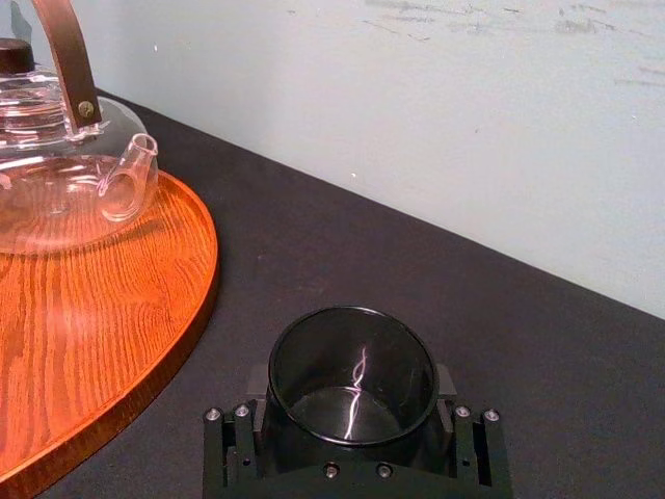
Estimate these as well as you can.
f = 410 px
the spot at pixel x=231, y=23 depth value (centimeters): 40.7
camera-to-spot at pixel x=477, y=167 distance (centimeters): 33.1
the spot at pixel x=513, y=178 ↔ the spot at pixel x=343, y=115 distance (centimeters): 16.2
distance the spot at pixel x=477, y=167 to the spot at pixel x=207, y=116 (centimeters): 32.5
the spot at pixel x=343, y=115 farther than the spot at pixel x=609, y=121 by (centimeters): 11.3
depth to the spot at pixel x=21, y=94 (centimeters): 25.1
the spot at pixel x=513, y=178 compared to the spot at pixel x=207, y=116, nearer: spot at pixel x=513, y=178
